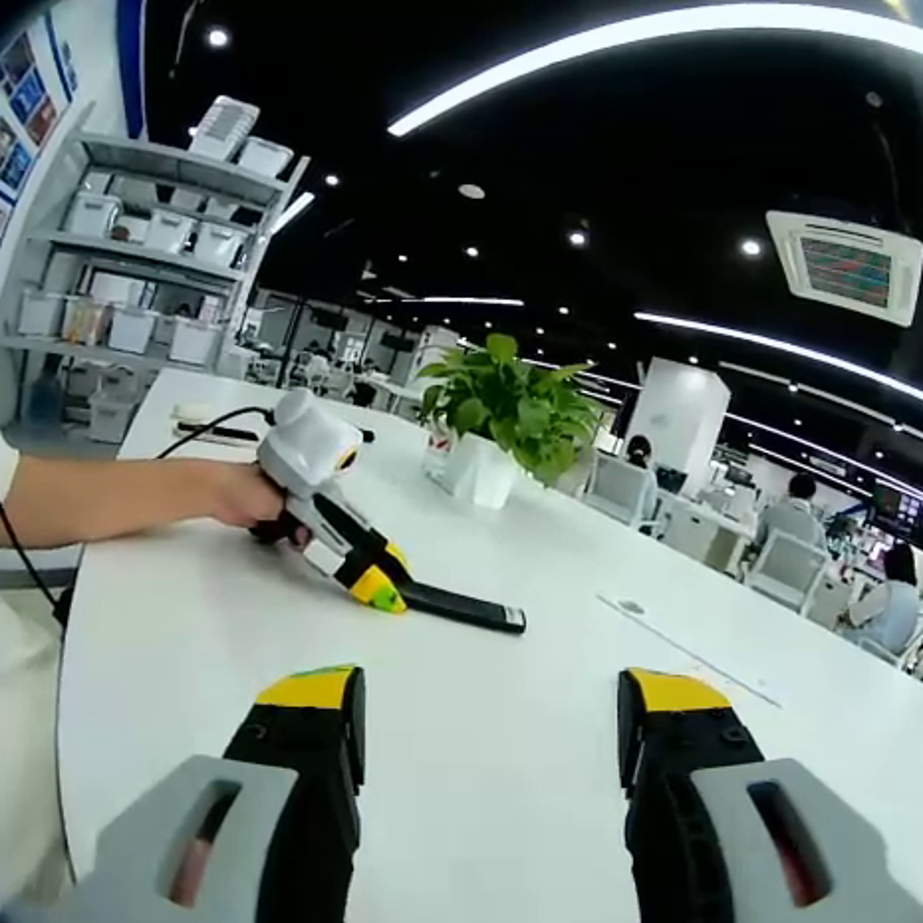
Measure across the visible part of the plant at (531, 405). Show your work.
True span ≈ 32.8 cm
Edges: (445, 359), (592, 438)
Apparent span = sqrt((592 - 445)^2 + (438 - 359)^2) = 167 px
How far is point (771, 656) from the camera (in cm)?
48.6
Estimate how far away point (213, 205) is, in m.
2.312
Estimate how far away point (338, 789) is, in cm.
6.2
